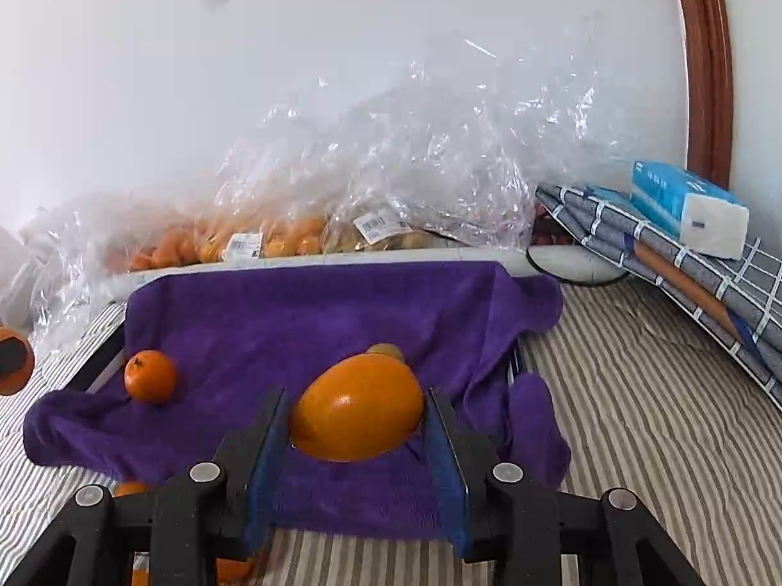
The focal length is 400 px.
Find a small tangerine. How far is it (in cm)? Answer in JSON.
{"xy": [150, 376], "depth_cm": 25.3}
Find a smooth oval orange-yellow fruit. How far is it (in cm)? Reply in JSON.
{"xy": [358, 416], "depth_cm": 10.3}
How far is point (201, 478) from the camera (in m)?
0.072
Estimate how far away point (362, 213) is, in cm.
40.6
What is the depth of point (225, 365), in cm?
29.5
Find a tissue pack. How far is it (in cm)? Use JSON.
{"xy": [688, 211], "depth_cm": 25.5}
